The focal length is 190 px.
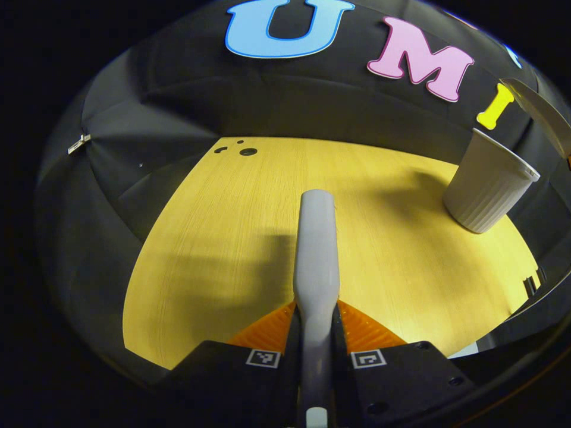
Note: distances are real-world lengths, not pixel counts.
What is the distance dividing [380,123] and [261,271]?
60.1 cm

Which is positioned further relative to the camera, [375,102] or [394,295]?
[375,102]

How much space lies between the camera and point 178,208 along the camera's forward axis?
0.348 metres

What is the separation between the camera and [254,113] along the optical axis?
50.9 cm

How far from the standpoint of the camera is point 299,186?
402 millimetres

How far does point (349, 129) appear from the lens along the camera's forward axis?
54.1 cm

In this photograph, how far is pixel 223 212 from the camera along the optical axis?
34.1 centimetres

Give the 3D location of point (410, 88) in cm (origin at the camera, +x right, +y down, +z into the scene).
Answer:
(35.6, -44.6, 36.3)

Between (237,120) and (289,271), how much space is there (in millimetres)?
531

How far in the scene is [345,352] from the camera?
0.068m

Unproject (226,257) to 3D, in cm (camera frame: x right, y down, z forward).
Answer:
(-9.1, 7.4, 27.2)

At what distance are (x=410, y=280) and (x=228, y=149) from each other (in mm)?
586

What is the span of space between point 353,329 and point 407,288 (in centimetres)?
20.0

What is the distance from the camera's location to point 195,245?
28.6cm

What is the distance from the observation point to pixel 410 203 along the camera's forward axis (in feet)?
1.213

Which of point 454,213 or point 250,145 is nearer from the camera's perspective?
point 454,213

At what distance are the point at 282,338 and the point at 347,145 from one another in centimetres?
64.1

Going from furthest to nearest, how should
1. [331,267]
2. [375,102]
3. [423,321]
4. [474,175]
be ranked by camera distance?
[375,102], [474,175], [423,321], [331,267]

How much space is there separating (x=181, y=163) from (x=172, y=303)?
535 millimetres

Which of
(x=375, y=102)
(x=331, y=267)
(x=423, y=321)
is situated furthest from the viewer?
(x=375, y=102)

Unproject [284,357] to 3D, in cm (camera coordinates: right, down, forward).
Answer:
(-0.5, 7.8, 6.7)

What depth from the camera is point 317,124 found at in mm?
537

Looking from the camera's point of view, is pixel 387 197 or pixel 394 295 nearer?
pixel 394 295
